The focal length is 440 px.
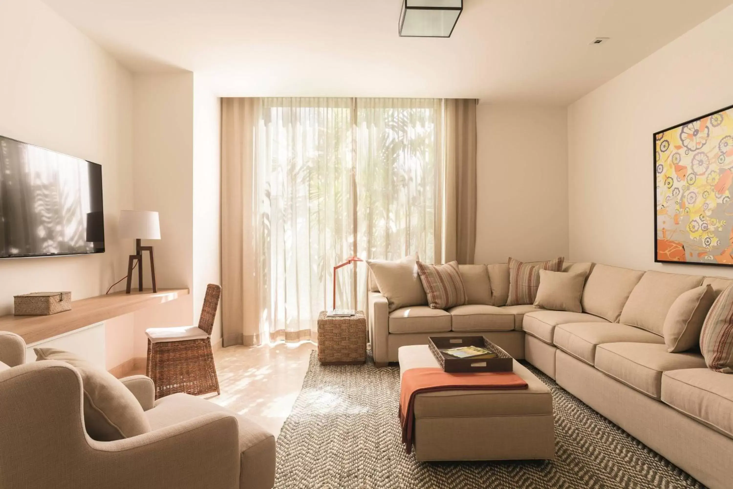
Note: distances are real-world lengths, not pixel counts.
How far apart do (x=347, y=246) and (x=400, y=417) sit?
255 cm

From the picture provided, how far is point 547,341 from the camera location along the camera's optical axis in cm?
339

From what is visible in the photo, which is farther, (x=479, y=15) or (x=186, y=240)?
(x=186, y=240)

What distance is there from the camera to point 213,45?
346 cm

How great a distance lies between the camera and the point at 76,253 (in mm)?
3131

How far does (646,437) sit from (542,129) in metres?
3.64

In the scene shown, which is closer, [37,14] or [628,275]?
[37,14]

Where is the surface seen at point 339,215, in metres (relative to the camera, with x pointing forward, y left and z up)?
(4.83, 0.30, 0.33)

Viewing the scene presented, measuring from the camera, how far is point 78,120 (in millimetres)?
3256

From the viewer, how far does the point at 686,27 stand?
10.5ft

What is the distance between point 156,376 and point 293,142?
2.76 meters

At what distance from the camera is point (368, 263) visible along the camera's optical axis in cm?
429

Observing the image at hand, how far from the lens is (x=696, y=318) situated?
243 cm

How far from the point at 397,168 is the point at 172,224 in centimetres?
238

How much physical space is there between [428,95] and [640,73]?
1.94 metres

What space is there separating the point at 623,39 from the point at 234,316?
4.40 metres

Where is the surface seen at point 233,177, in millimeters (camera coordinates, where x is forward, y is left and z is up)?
(4773, 1448, 733)

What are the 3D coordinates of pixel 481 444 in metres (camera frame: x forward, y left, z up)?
(2.14, -0.56, -0.98)

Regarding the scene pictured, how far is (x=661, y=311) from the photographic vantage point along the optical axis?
2.93 m

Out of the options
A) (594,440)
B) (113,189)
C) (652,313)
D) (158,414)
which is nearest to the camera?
(158,414)

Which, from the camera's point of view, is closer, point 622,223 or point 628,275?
point 628,275

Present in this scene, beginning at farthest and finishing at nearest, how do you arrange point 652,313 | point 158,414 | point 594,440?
point 652,313
point 594,440
point 158,414

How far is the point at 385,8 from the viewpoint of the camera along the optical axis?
2.93m
